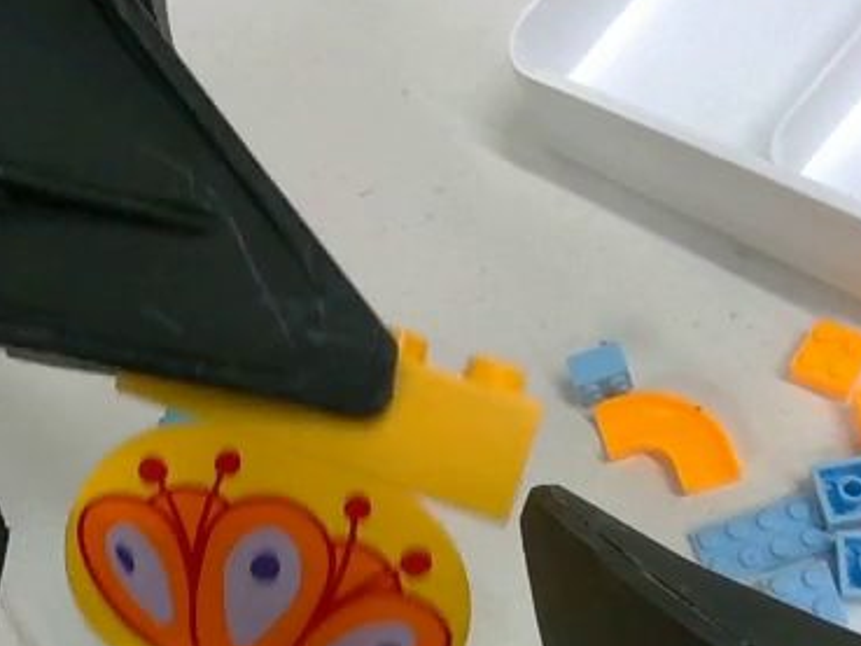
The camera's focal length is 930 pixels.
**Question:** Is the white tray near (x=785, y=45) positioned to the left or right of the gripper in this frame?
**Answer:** Right

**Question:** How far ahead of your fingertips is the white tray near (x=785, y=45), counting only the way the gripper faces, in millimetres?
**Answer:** Roughly 192 millimetres

